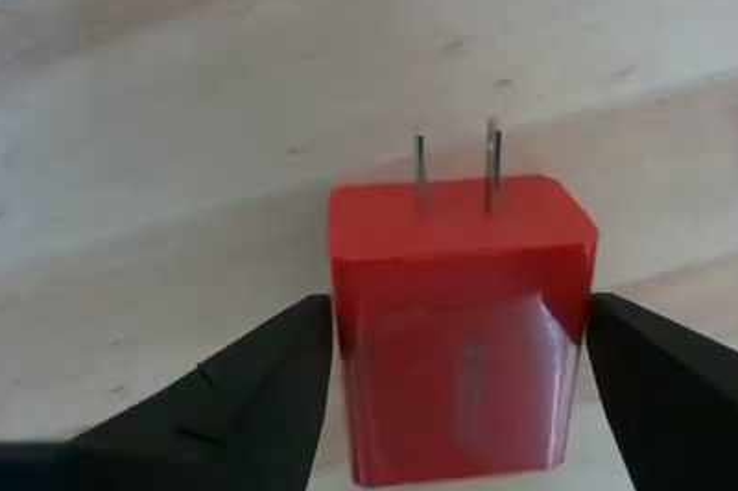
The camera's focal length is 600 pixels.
How far left or right should I steer the arm to line up with the red charger block at (458, 335) (meters)? Tell me briefly. Answer: Maybe 0.002m left.
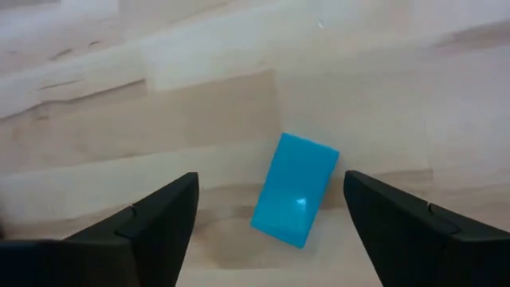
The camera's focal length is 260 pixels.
How far left or right should I steer the arm to line up with the light blue block (meters)? Tell me briefly. Answer: Maybe 0.016m right.
